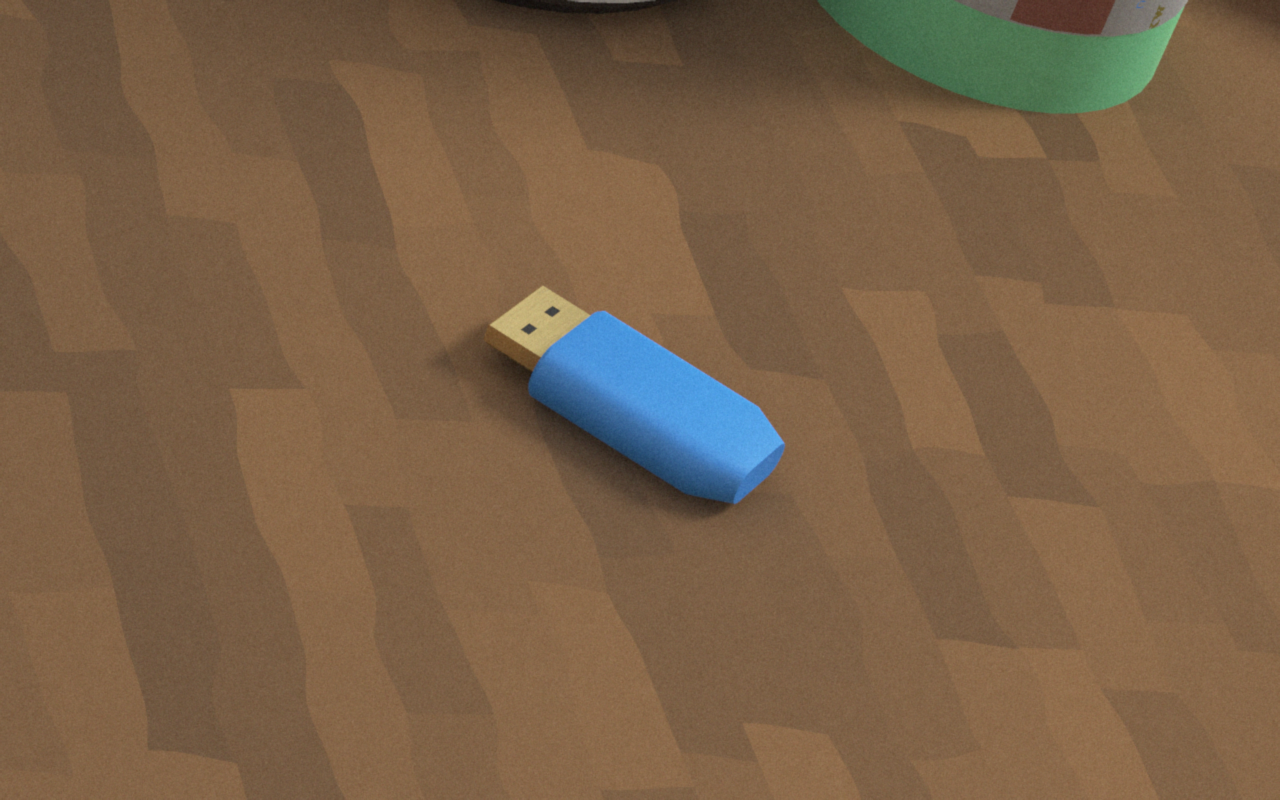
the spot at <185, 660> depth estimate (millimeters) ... 537
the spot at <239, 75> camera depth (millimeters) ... 637
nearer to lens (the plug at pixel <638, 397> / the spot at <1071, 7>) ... plug at pixel <638, 397>
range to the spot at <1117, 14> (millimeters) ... 688
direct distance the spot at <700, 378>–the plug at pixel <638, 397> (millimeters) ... 12
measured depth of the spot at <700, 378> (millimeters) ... 599
